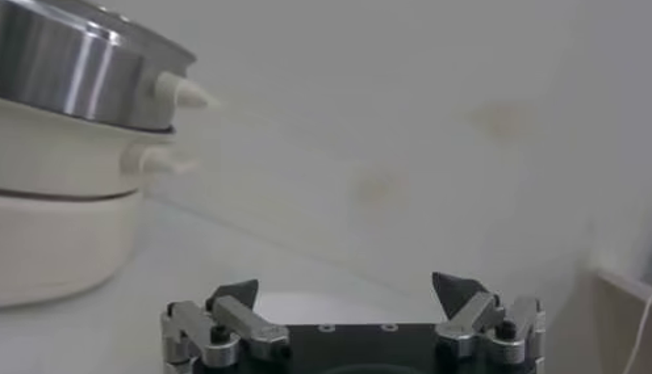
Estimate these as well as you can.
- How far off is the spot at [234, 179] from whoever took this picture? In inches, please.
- Maybe 26.8 inches.
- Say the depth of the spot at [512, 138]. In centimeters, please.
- I'd say 68.5 centimeters.
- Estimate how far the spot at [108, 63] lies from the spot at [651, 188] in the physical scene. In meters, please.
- Looks like 0.796 meters.
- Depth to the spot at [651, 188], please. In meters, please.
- 0.701 meters from the camera.
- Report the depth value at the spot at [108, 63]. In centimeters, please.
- About 29.3 centimeters from the camera.
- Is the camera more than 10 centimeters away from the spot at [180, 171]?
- Yes.
